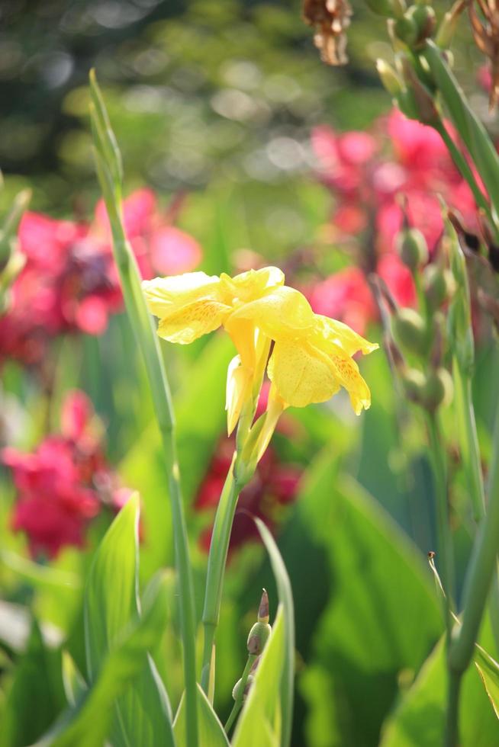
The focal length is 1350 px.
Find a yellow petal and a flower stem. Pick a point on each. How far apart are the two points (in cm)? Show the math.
Yellow petal: pixel (279, 314), depth: about 56.5 cm
Flower stem: pixel (217, 569), depth: about 58.9 cm
Offset across the image: about 11.3 cm
Depth offset = 58.9 - 56.5 = 2.4 cm
Straight-line distance = sqrt(offset across the image^2 + depth offset^2) = sqrt(11.3^2 + 2.4^2) = 11.6 cm
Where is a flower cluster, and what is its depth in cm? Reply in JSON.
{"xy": [255, 333], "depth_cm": 61.3}
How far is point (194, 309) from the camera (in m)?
0.596
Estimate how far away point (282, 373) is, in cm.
57.1
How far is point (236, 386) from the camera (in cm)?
61.9
